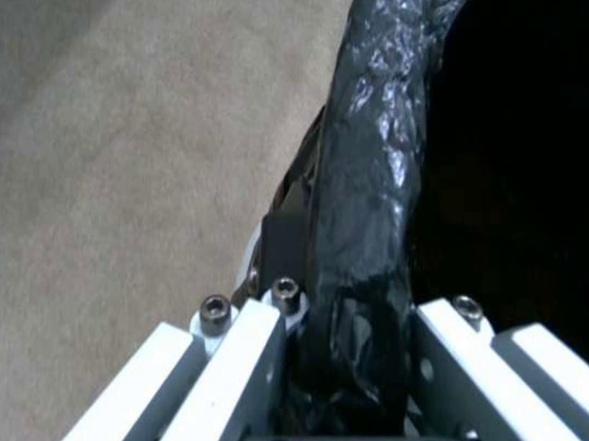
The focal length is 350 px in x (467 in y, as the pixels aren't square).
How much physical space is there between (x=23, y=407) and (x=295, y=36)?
600mm

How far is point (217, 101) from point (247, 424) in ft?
1.818

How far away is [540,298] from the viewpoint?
0.218m

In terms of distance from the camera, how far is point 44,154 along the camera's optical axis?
0.456 m

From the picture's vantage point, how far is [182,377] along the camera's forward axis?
0.238 ft

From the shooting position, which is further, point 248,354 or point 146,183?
point 146,183

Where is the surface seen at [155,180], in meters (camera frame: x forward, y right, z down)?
(0.501, -0.201, -0.043)

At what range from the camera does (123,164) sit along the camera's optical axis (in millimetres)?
491

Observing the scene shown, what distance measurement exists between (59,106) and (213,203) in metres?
0.238

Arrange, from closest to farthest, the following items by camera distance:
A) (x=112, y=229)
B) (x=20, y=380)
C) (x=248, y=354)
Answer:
(x=248, y=354) < (x=20, y=380) < (x=112, y=229)

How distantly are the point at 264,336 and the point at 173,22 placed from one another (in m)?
0.618

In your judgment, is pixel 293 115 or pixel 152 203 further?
pixel 293 115

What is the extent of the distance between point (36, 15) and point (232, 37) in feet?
0.988

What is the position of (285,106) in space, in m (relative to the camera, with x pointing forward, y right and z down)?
(0.624, -0.017, -0.153)

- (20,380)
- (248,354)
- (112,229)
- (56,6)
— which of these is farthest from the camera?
(56,6)

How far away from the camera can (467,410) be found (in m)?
0.066

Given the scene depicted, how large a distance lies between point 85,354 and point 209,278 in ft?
0.533

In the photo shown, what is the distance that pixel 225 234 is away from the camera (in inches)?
20.34

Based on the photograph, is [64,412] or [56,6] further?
[56,6]

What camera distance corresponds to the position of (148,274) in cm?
46.1

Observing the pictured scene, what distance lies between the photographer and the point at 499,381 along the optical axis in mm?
63

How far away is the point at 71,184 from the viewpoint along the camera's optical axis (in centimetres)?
45.8

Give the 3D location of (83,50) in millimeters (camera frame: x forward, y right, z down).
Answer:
(516, -321, -194)
